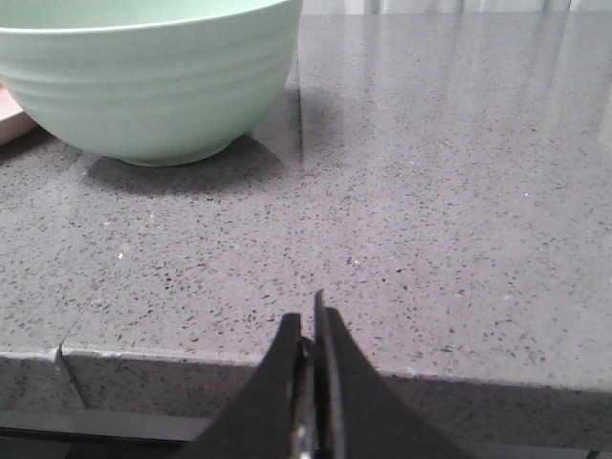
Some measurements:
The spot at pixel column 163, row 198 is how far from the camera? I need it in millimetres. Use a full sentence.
From the lens, the spot at pixel column 163, row 198 is about 275 mm away.
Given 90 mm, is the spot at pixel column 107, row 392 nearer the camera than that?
nope
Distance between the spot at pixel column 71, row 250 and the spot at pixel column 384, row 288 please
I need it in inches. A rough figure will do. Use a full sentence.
The 3D distance between the spot at pixel column 71, row 250 and the spot at pixel column 384, row 288 comes to 6 in.
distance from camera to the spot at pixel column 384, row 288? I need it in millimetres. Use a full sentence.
The spot at pixel column 384, row 288 appears at a camera distance of 206 mm.
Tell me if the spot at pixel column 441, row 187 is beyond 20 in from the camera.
nope
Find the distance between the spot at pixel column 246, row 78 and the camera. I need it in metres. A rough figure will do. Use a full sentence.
The camera is separated from the spot at pixel column 246, row 78 by 0.26 m.
